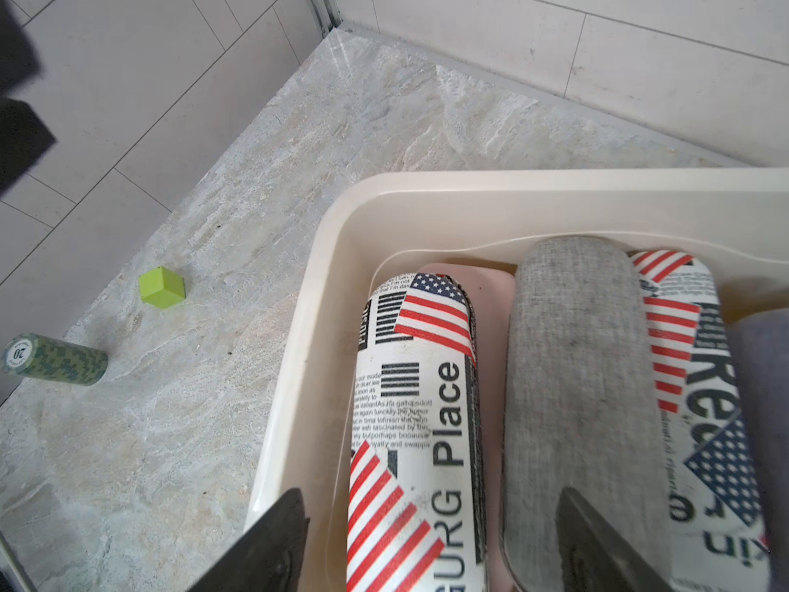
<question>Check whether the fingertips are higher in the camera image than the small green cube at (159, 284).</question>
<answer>no</answer>
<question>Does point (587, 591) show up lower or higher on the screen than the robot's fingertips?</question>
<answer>lower</answer>
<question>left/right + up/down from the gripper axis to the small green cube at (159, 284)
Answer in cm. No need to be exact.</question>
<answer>left: 31 centimeters / down: 6 centimeters</answer>
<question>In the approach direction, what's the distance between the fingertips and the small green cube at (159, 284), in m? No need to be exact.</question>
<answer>0.30 meters</answer>
